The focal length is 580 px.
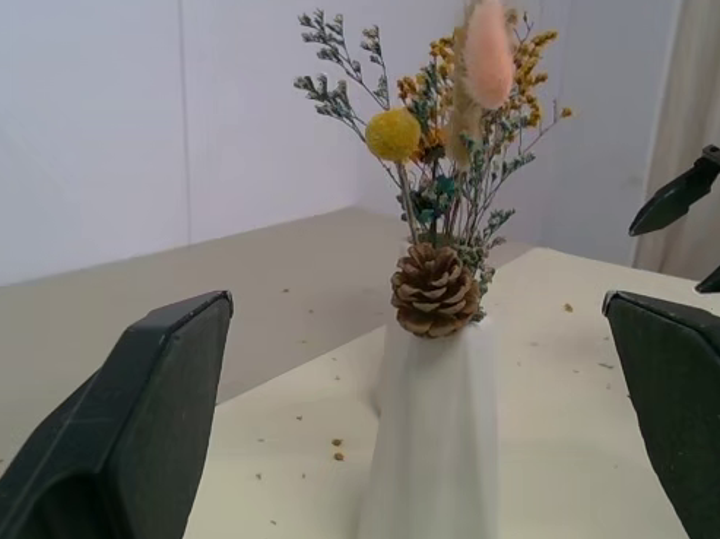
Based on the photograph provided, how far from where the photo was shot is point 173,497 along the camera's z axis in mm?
75

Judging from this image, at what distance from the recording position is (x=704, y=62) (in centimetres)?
130.3

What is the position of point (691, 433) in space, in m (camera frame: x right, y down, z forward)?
(0.046, 0.023, 0.079)

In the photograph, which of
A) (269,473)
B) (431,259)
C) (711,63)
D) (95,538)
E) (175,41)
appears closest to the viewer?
(95,538)

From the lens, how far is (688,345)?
0.077 m

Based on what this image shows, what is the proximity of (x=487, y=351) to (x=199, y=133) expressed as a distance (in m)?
0.666

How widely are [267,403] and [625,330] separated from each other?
381 millimetres

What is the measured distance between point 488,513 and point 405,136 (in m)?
0.187

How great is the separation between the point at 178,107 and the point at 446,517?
67.8cm

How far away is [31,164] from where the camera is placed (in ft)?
2.147

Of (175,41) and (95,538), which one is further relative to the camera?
(175,41)

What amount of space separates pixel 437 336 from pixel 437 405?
3.5 cm

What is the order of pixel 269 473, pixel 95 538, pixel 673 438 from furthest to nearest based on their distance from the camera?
pixel 269 473
pixel 673 438
pixel 95 538

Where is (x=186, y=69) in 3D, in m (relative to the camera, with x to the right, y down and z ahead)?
(-0.236, -0.272, 0.779)

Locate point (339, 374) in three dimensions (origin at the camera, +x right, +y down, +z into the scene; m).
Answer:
(-0.017, 0.090, 0.494)

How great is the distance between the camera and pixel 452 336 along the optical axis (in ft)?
0.843

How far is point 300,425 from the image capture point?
16.56 inches

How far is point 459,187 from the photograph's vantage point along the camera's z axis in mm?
251

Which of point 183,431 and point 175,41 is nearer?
point 183,431

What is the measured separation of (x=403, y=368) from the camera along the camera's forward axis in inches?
10.45

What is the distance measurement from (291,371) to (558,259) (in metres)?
0.489

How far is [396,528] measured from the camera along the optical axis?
0.279m

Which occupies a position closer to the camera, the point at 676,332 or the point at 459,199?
the point at 676,332
